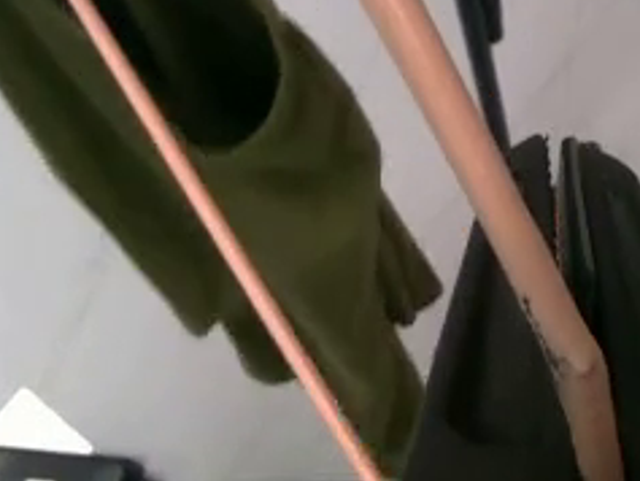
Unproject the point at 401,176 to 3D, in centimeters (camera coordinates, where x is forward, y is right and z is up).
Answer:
(137.4, 13.0, 10.0)

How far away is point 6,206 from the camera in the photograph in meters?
1.537

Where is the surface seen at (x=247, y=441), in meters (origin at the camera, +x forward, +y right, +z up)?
(1.222, -0.091, -0.268)

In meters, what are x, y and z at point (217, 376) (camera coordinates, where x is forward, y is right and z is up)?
(1.280, -0.136, -0.189)

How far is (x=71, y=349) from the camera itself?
4.496ft

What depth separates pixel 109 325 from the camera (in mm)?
1373

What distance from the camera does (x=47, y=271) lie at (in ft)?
4.762

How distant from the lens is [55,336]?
1.389 m

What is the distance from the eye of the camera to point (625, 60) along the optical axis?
4.447 feet

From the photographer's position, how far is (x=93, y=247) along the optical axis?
145.1 centimetres

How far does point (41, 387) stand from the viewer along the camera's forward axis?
135.5 cm

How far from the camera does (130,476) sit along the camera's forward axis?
1.224 m
